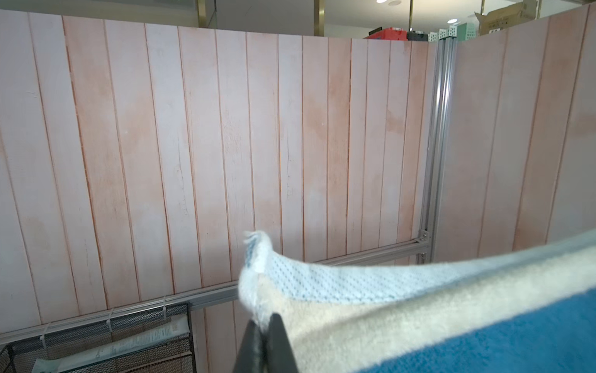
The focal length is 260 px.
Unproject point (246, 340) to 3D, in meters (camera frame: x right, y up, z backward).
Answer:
(-0.016, -0.044, -0.079)

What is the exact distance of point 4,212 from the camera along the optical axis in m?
0.42

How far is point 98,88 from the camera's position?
459 mm

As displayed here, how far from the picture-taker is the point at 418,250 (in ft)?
2.88

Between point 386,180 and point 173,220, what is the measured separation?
0.61 meters

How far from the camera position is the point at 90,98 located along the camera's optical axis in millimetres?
456

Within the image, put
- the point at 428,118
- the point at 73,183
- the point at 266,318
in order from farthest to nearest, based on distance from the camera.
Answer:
the point at 428,118 > the point at 73,183 > the point at 266,318

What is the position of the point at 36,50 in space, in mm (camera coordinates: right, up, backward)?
(-470, 228, -405)

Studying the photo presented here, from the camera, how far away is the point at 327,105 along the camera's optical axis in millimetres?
693

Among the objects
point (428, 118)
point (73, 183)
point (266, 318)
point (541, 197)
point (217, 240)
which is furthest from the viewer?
point (428, 118)

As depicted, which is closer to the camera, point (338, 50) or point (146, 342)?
point (146, 342)

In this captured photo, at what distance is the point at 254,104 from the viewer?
610 mm

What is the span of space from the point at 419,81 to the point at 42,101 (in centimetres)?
90.4

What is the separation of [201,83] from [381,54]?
1.593 feet

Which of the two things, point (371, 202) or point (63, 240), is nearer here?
point (63, 240)

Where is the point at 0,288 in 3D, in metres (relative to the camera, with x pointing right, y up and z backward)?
(-0.575, -0.185, -0.436)

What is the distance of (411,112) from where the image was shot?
2.628 feet

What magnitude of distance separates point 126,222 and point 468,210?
0.89 metres

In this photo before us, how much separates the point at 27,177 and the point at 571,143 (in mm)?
1093

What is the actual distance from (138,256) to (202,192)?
194 millimetres

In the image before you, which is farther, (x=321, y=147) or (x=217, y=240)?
(x=321, y=147)

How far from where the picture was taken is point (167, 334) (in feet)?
1.61

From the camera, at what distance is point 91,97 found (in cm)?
45.6
